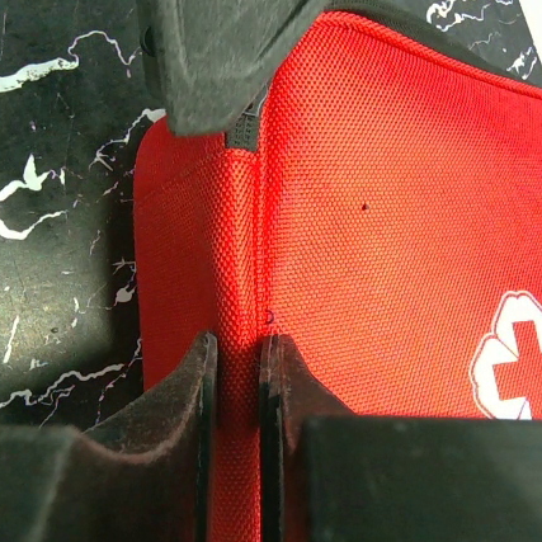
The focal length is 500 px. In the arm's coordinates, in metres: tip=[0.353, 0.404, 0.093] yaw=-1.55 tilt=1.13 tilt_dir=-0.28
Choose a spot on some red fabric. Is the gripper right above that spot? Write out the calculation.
Red fabric: pixel (420, 194)
Going straight down, the gripper lands at: (157, 349)
Offset right in the image ≈ 0.059 m
Offset up in the image ≈ 0.052 m
Image right, in the arm's axes = (cos(yaw), sin(yaw)) = (cos(-1.55), sin(-1.55)) = (0.021, -1.000)
Image up, in the arm's axes = (-sin(yaw), cos(yaw)) = (1.000, 0.021)
Move = offset right · image right + offset up · image up = 0.059 · (0.021, -1.000) + 0.052 · (1.000, 0.021) = (0.053, -0.058) m
Target = tip + move = (0.353, 0.404) + (0.053, -0.058) = (0.406, 0.346) m
Length of the move = √(0.053² + (-0.058)²) = 0.079 m
Lined up (within 0.02 m)? 0.079 ≥ 0.02, so no
